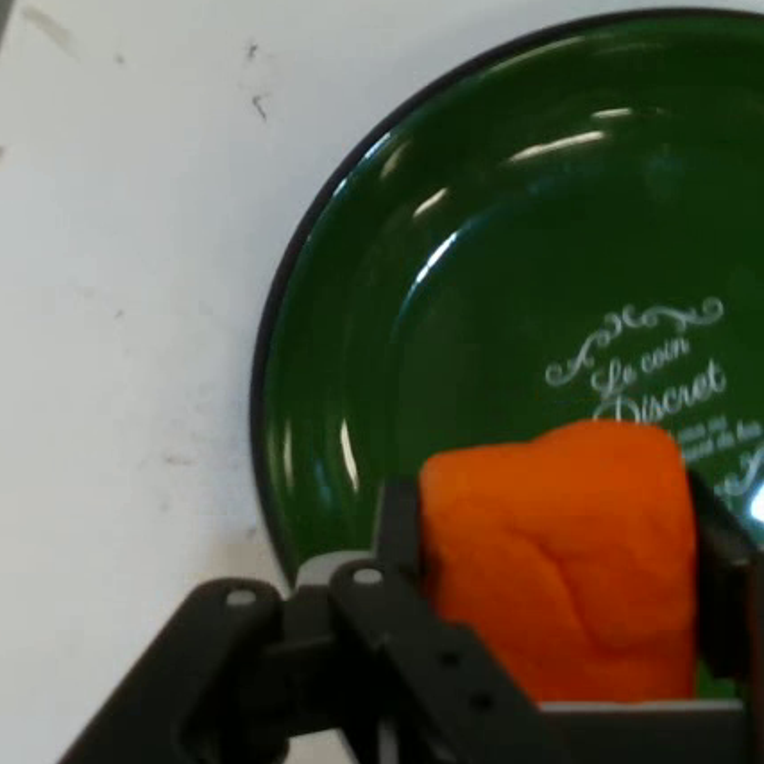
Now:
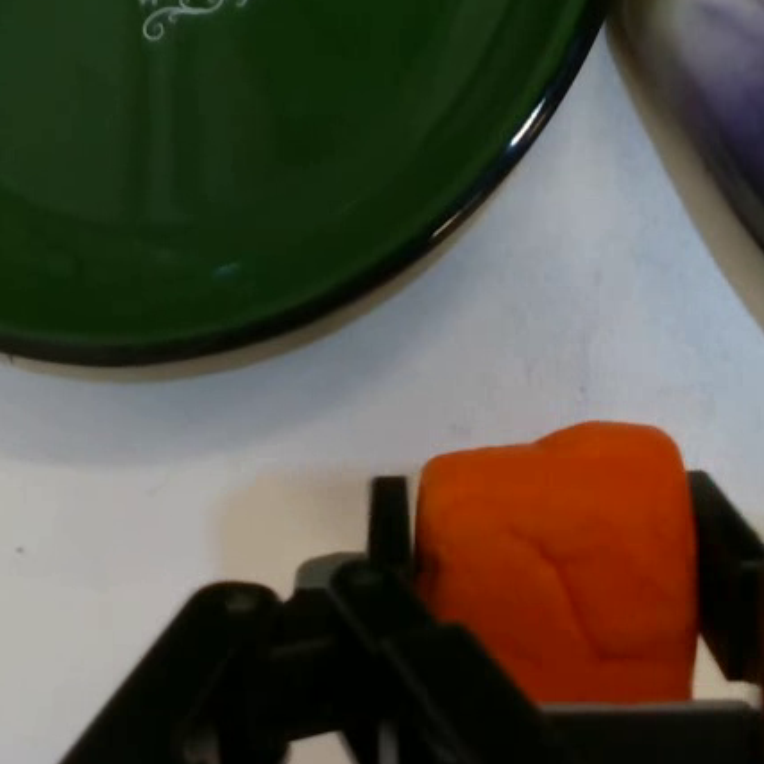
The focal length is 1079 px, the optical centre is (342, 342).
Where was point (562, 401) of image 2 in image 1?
out of view
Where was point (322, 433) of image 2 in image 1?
out of view
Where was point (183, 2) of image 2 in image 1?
hidden
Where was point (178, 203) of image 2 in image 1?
hidden
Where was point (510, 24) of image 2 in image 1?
out of view
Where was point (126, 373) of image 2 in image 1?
out of view
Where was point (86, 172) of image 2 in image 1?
hidden
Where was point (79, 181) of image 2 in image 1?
hidden
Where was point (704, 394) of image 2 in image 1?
out of view
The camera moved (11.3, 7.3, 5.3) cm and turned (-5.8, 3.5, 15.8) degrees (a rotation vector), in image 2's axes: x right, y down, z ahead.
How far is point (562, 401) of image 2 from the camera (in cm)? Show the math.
In image 1: out of view, so can't triangulate
Estimated depth ≈ 24.8 cm
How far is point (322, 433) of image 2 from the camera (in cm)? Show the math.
In image 1: out of view, so can't triangulate
Estimated depth ≈ 25.7 cm
